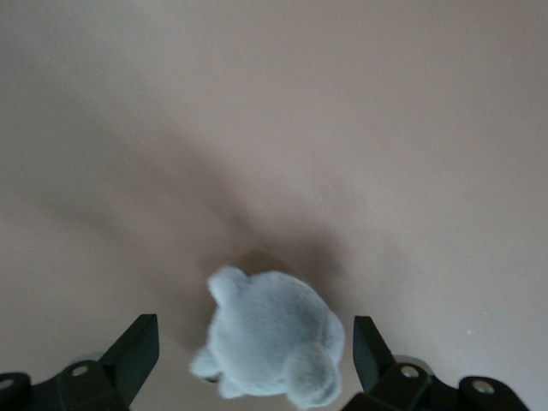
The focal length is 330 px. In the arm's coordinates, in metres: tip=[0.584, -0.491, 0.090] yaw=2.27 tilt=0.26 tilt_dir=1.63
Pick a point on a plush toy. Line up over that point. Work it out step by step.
Plush toy: pixel (276, 338)
Spot straight below the gripper: (245, 293)
Error right in the image ≈ 0.015 m
Error up in the image ≈ -0.018 m
Image right, in the arm's axes = (cos(yaw), sin(yaw)) = (cos(2.27), sin(2.27)) = (-0.644, 0.765)
Image up, in the arm's axes = (-sin(yaw), cos(yaw)) = (-0.765, -0.644)
Move = error right × image right + error up × image up = 0.015 × (-0.644, 0.765) + (-0.018) × (-0.765, -0.644) = (0.004, 0.023) m
Target = tip + move = (0.584, -0.491) + (0.004, 0.023) = (0.588, -0.468) m
Distance to move = √(0.004² + 0.023²) = 0.023 m
Lined up before the move (within 0.02 m)? 0.023 ≥ 0.02, so no
